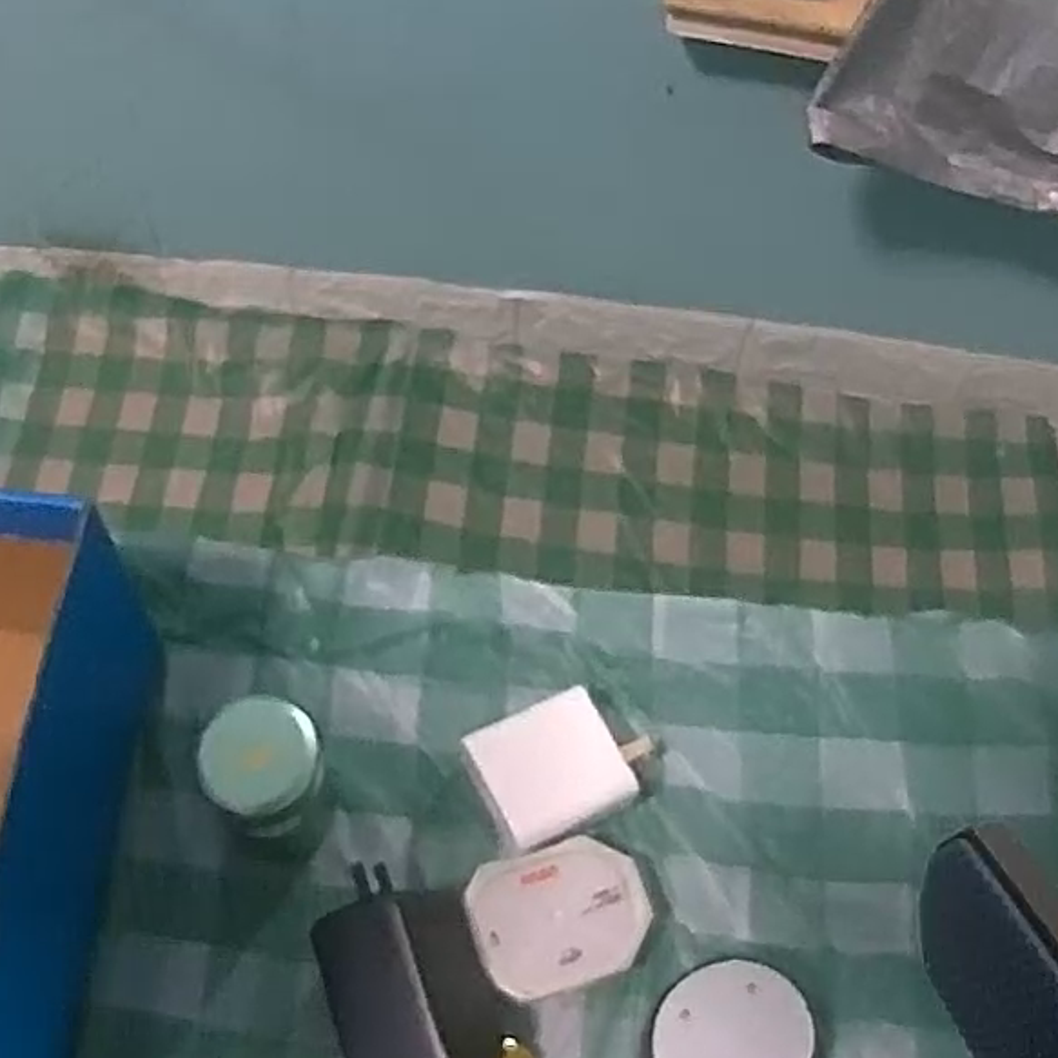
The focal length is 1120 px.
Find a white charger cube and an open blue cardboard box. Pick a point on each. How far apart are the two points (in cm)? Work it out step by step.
White charger cube: pixel (539, 764), depth ~ 39.7 cm
Open blue cardboard box: pixel (39, 906), depth ~ 32.5 cm
Difference across the image ~ 16.7 cm
Depth difference = 39.7 - 32.5 = 7.2 cm
Distance = sqrt(difference across the image**2 + depth difference**2) = sqrt(16.7**2 + 7.2**2) = 18.2 cm
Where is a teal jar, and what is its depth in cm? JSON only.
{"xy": [264, 770], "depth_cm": 35.9}
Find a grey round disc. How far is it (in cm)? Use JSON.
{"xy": [737, 1040], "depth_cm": 34.1}
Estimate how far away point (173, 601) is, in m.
0.458
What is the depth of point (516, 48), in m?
0.707
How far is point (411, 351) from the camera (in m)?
0.926
